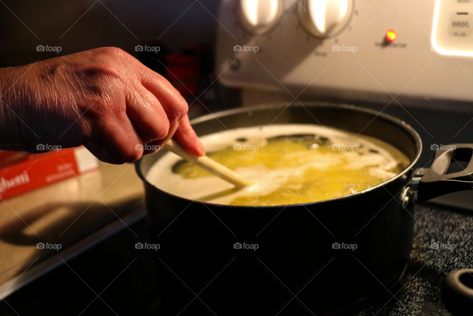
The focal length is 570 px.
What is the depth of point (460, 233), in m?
0.476
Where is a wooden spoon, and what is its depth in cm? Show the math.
Position in the image: (208, 165)
Opposite edges: (165, 144), (250, 185)
Apparent size = √((250 - 165)² + (185 - 144)²) = 94 px
True size ≈ 7.7 cm
Distance = focal length × true size / apparent size = 570 × 7.7 / 94 = 46.7 cm
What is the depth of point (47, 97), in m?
0.377
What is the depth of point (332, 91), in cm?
54.0
